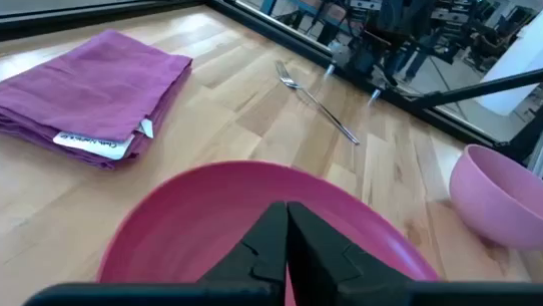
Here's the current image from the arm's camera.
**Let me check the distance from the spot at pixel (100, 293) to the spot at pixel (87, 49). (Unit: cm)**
Approximately 39.5 cm.

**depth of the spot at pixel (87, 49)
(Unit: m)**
Approximately 0.355 m.

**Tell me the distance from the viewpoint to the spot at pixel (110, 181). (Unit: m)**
Approximately 0.251 m.

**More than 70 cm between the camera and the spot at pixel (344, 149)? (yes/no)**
No.

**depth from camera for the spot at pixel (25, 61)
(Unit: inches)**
Approximately 12.6 in.

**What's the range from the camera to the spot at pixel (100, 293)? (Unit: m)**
Approximately 0.032 m.

